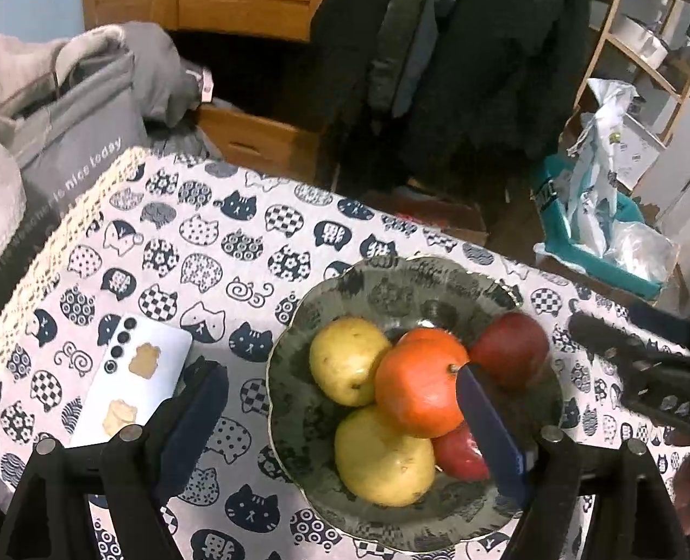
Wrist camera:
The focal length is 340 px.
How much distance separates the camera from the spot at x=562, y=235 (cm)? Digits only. 46.4
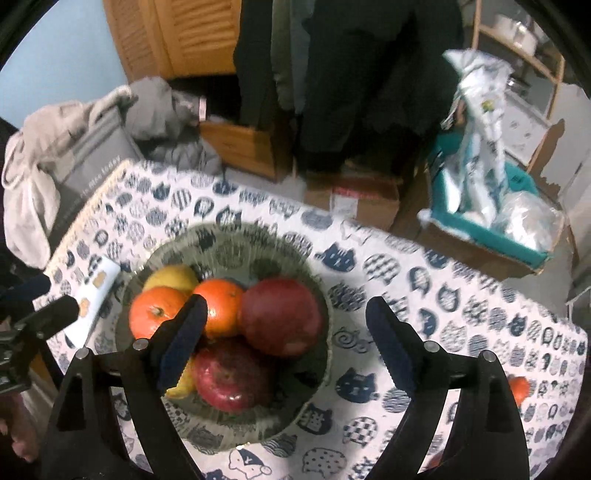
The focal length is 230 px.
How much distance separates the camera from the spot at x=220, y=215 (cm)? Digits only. 30.4
